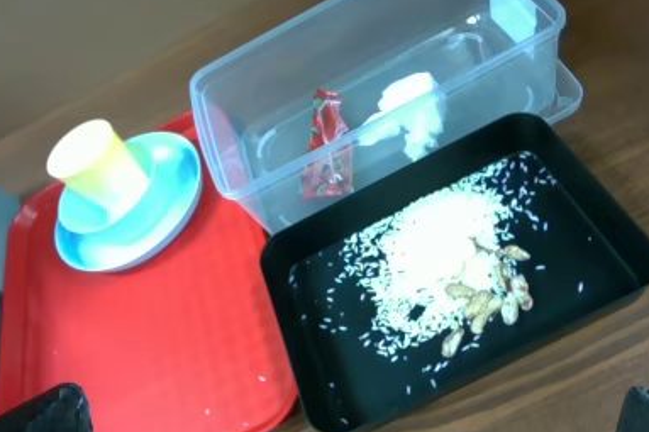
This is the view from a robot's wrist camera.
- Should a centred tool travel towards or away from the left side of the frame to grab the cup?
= towards
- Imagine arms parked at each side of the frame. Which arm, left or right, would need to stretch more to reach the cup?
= right
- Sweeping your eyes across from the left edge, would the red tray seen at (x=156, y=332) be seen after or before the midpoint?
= before
